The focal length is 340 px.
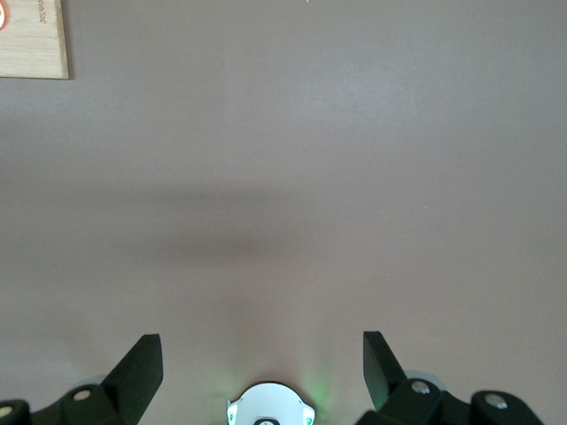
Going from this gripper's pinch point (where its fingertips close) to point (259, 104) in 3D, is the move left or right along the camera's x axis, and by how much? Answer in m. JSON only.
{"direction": "left", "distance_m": 0.036}

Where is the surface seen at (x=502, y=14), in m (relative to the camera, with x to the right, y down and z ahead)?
(0.351, -0.323, 0.550)

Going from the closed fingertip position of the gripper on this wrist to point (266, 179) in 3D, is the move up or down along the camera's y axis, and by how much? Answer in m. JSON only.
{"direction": "up", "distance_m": 0.123}

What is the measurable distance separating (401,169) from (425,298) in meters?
0.262

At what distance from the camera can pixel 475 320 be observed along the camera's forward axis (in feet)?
2.220

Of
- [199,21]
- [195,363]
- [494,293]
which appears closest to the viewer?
[199,21]

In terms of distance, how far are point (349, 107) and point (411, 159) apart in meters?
0.145

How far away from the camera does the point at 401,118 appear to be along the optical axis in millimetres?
595

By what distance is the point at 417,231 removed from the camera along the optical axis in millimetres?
641

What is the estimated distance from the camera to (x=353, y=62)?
0.578m

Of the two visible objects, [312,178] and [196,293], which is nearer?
[312,178]

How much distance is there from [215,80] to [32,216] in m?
0.455

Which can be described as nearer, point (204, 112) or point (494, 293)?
point (204, 112)

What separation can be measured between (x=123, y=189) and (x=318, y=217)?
37.4cm

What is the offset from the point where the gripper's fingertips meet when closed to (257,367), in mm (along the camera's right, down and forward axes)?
(-50, 269, 565)

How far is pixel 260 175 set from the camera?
63.1 cm

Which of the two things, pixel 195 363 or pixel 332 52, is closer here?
pixel 332 52

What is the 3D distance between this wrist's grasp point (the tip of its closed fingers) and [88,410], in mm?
81

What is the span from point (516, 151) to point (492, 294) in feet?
0.899

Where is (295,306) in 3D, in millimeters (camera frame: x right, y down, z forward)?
(19, 187, 690)

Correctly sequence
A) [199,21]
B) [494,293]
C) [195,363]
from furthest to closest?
[195,363], [494,293], [199,21]

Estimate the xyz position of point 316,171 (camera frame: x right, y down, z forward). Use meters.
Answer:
(0.056, -0.077, 0.624)

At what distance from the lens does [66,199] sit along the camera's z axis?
0.661m

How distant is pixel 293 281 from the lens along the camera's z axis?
26.65 inches

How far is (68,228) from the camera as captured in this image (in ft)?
2.211

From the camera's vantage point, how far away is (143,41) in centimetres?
58.6

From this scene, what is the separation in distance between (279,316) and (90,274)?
394 mm
